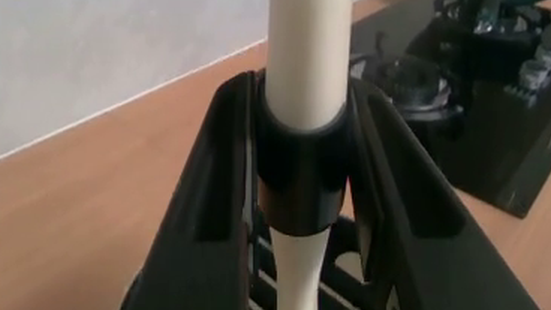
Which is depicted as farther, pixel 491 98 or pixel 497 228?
pixel 491 98

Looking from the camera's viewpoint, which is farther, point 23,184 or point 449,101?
point 449,101

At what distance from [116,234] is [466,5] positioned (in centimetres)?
67.2

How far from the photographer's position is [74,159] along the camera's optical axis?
0.572 metres

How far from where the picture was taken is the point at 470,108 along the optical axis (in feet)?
2.245

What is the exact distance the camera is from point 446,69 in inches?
29.81

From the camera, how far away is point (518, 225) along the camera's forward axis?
1.728 feet

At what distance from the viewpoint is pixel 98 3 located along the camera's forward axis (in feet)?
1.930

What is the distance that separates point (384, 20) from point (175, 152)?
52.0cm

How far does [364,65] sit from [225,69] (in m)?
0.217

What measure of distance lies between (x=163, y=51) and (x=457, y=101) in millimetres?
430

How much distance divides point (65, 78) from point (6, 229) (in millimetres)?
209

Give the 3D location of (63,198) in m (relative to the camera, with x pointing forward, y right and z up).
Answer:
(0.519, -0.226, -0.046)

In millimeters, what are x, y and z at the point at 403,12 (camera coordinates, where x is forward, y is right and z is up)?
(940, 250, 279)

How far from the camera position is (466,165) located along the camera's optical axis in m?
0.593

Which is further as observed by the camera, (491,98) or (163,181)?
(491,98)

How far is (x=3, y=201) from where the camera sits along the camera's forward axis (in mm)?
510

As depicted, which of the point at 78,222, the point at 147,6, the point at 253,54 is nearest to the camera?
the point at 78,222

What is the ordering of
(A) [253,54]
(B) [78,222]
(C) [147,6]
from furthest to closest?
1. (A) [253,54]
2. (C) [147,6]
3. (B) [78,222]

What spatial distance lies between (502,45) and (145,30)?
593 millimetres

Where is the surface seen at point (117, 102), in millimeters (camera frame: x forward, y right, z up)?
(676, -223, 74)

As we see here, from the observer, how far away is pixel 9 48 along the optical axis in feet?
1.736

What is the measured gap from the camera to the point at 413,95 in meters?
0.673
